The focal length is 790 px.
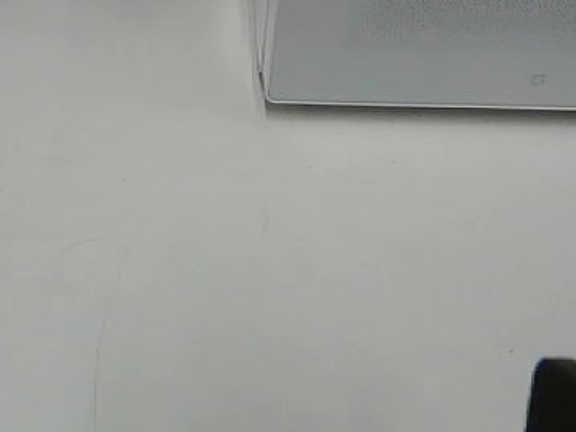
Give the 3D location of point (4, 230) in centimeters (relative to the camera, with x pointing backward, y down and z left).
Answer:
(-46.0, 0.8, 16.9)

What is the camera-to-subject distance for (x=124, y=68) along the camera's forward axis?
57.5 centimetres

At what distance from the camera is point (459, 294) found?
0.463 meters

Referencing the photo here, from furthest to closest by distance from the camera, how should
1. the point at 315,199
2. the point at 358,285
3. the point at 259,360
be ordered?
1. the point at 315,199
2. the point at 358,285
3. the point at 259,360

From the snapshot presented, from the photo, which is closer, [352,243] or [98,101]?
[352,243]

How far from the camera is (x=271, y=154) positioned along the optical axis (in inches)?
20.73

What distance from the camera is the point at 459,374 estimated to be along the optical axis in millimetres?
426

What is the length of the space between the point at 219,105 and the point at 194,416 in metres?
0.242

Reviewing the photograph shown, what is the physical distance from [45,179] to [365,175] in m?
0.205

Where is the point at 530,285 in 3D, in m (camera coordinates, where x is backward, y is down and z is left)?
(-0.473, 0.040, -0.139)

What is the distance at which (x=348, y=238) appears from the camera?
1.585ft

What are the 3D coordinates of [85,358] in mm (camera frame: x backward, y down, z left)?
(-407, 75, 106)

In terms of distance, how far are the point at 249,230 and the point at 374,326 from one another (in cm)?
9.6

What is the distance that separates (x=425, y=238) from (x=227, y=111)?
6.49 inches

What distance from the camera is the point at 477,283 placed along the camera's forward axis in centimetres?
47.0

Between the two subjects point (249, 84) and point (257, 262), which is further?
point (249, 84)

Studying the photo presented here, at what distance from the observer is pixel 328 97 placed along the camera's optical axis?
54.2 centimetres

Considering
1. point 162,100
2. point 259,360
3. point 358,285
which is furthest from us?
point 162,100

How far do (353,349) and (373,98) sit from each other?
19.2 cm

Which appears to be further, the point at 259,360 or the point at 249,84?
the point at 249,84

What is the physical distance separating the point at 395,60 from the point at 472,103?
69 millimetres

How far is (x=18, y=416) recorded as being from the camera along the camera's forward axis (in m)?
0.380

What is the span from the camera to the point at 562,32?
52.4cm
